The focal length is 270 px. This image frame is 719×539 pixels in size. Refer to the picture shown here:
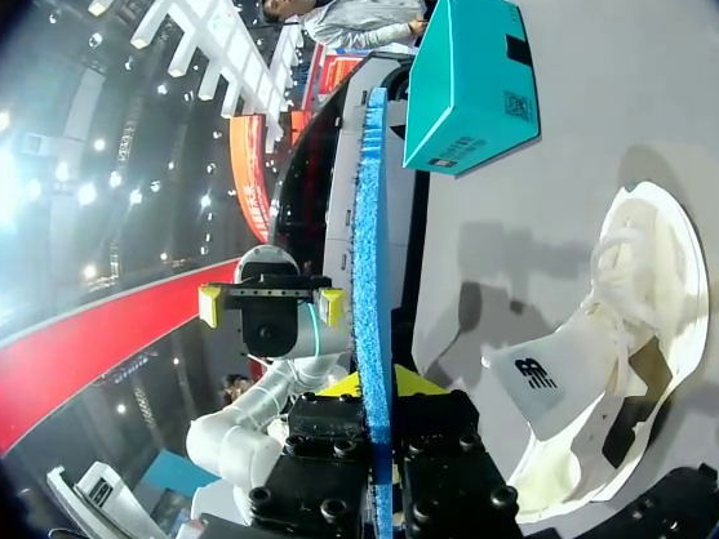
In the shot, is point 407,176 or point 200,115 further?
point 200,115

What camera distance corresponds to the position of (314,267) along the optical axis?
9.061 ft

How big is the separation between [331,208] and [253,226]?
284.3 cm

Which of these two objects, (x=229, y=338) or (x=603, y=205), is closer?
(x=603, y=205)

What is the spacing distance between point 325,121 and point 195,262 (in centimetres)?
392.8

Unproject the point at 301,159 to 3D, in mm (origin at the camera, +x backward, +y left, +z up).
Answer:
(-2559, 599, 1104)

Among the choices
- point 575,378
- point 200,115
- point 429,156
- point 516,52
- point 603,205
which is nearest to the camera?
point 575,378

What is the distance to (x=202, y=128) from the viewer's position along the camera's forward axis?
4.306m

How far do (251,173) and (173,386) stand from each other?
444.2 cm

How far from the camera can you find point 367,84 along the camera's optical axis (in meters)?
2.395

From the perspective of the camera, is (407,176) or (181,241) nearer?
(407,176)

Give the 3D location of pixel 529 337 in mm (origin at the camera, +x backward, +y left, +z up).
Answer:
(-314, -231, -94)

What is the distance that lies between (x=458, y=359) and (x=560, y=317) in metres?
0.331

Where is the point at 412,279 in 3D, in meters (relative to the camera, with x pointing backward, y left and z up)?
(-2.704, -0.527, -0.096)

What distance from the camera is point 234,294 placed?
26.3cm

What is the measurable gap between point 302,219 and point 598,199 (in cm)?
265.6

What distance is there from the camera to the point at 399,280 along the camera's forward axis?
8.891 ft

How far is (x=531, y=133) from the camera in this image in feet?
0.972

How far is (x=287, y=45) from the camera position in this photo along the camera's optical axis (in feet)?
14.847

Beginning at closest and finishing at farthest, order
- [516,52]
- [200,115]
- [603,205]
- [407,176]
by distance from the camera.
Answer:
[603,205] → [516,52] → [407,176] → [200,115]

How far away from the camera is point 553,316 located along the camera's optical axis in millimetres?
270

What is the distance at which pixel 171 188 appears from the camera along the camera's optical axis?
401.7cm

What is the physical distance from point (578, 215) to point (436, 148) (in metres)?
0.297
